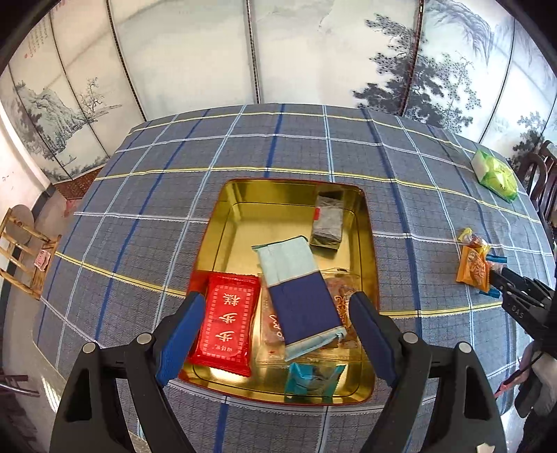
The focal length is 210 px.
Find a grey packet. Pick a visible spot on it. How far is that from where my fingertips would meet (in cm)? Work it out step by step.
Where the fingertips would meet: at (276, 292), depth ~ 13.1 cm
Grey packet: at (327, 220), depth ~ 24.3 cm
Ahead = object depth - fingertip depth = 24.3 - 13.1 = 11.2 cm
Right of the fingertips ~ 5.9 cm
Down from the fingertips ~ -5.4 cm
Total distance = sqrt(ahead**2 + right**2 + down**2) = sqrt(11.2**2 + 5.9**2 + (-5.4)**2) = 13.8 cm
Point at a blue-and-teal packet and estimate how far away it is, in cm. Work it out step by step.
Pixel: (299, 296)
Opposite edges: (272, 303), (327, 287)
Apparent span = sqrt((327 - 272)**2 + (303 - 287)**2) = 57 px
Physical span ~ 5.2 cm
Distance = focal length * physical span / apparent span = 210 * 5.2 / 57 = 19.2 cm
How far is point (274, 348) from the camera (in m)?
0.184
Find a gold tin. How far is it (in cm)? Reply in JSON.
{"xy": [223, 223], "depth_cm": 26.7}
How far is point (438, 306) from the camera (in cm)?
20.2
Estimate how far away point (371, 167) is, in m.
0.332
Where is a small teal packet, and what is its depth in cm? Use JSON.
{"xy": [310, 376], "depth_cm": 15.5}
